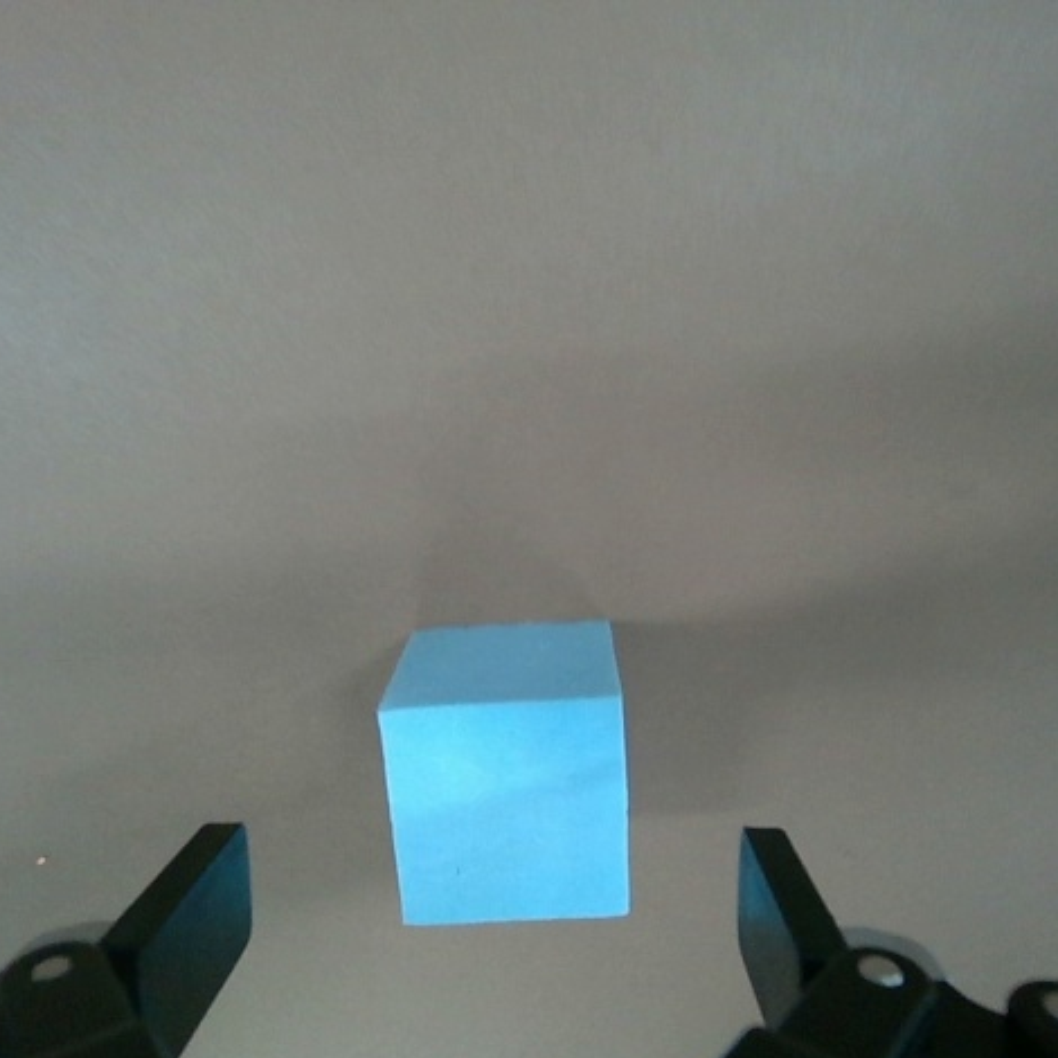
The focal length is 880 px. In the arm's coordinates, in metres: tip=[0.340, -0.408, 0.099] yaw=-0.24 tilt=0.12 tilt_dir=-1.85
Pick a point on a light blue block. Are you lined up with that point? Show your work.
Light blue block: pixel (503, 719)
Going straight down, the gripper lands at: (505, 769)
Offset right in the image ≈ 0.000 m
Offset up in the image ≈ 0.013 m
Image right, in the arm's axes = (cos(yaw), sin(yaw)) = (cos(-0.24), sin(-0.24)) = (0.971, -0.238)
Image up, in the arm's axes = (-sin(yaw), cos(yaw)) = (0.238, 0.971)
Move = offset right × image right + offset up × image up = 0.000 × (0.971, -0.238) + 0.013 × (0.238, 0.971) = (0.003, 0.013) m
Goal = tip + move = (0.340, -0.408) + (0.003, 0.013) = (0.343, -0.395) m
Distance to move = √(0.003² + 0.013²) = 0.013 m
Lined up (within 0.02 m)? 0.013 < 0.02, so yes
